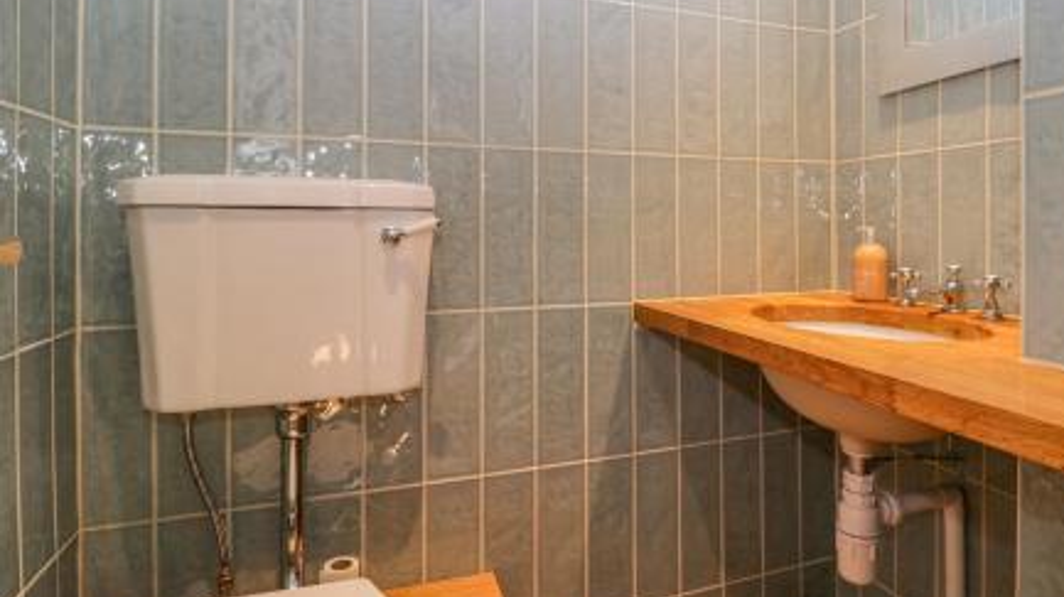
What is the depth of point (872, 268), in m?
1.394
